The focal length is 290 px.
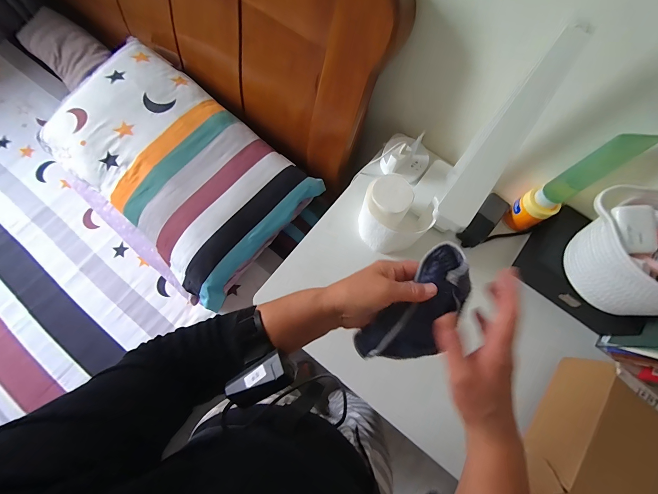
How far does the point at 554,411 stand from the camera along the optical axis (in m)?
0.547

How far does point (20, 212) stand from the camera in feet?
3.202

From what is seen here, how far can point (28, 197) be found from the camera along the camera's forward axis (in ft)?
3.065

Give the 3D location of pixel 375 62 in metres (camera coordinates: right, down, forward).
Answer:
(0.090, -0.359, 0.567)

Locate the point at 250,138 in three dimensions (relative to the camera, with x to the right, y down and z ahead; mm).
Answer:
(-214, -298, 797)

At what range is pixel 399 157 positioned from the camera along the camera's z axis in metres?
0.682

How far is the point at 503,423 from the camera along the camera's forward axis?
263 millimetres

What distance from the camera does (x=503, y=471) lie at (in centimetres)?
25.1

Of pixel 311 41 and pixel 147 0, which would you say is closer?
pixel 311 41

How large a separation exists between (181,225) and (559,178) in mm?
834

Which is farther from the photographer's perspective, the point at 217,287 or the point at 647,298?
the point at 217,287

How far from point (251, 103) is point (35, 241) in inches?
33.97

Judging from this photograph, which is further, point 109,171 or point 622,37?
point 109,171

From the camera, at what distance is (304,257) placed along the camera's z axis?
2.313 feet

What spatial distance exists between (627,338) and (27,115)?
6.398 feet

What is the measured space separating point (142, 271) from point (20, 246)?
1.480 ft

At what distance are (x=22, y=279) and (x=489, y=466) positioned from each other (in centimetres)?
124.8

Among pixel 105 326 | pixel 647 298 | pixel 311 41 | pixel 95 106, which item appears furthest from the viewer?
pixel 105 326

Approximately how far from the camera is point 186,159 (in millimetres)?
766

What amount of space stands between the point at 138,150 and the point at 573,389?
1141mm

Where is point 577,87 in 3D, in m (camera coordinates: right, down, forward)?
(0.410, -0.263, 0.479)

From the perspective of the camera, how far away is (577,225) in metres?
0.610

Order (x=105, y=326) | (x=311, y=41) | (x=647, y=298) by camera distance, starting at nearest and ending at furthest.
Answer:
(x=647, y=298) → (x=311, y=41) → (x=105, y=326)
